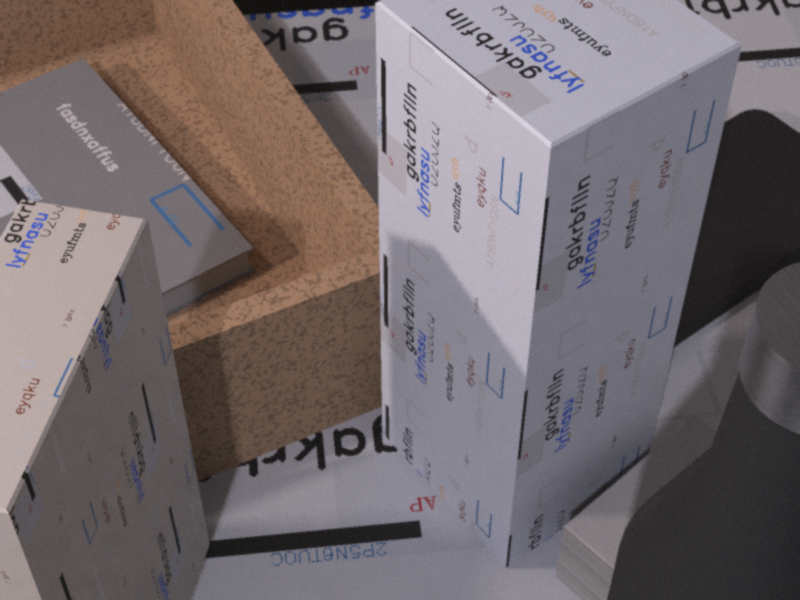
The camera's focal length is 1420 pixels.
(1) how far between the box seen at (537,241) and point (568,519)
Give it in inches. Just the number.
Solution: 6.3
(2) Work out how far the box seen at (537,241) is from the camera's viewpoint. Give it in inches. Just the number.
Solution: 14.5
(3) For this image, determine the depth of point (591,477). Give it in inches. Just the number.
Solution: 19.1
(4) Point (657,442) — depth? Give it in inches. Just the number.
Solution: 20.6
